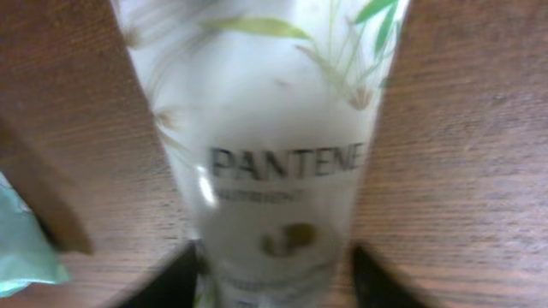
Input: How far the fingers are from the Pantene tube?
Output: Looks like 6.1 centimeters.
